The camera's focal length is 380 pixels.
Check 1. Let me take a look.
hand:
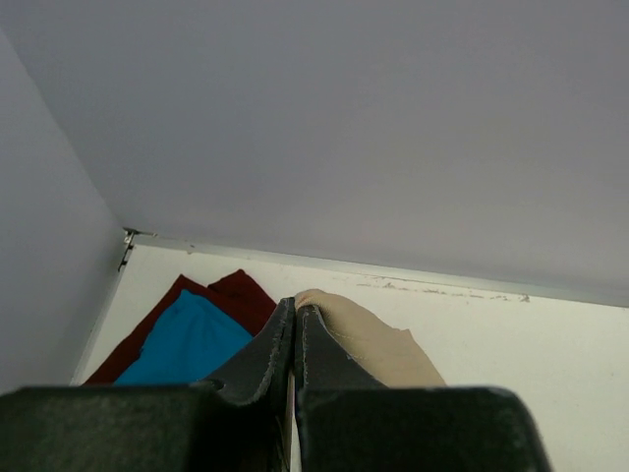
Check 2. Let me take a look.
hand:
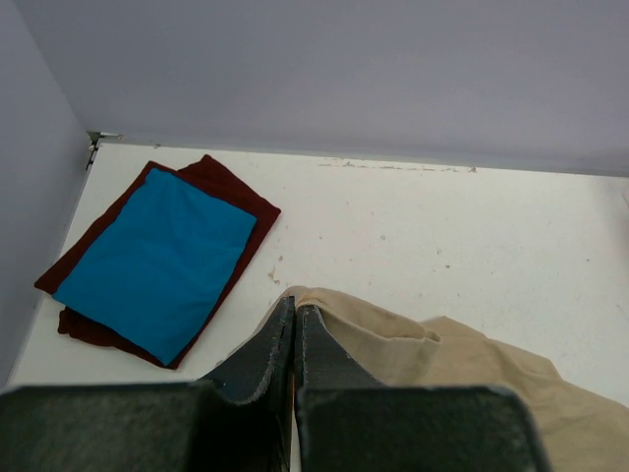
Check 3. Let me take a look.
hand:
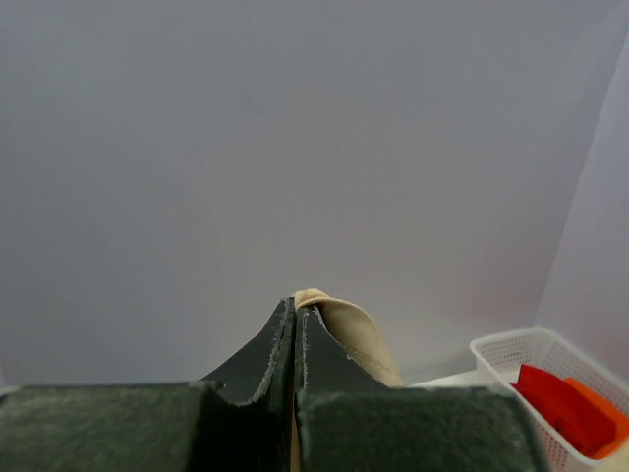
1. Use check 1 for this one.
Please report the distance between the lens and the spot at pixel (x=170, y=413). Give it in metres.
About 0.032 m
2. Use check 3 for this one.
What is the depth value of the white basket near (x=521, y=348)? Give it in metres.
About 0.999 m
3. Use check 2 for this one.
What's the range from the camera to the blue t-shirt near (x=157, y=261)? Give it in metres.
About 0.480 m
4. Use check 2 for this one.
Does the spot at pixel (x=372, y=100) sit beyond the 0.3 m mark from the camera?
Yes
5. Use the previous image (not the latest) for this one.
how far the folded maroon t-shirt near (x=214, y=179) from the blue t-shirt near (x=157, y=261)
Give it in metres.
About 0.175 m
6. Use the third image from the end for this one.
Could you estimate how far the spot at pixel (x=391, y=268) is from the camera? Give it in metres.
About 0.647 m
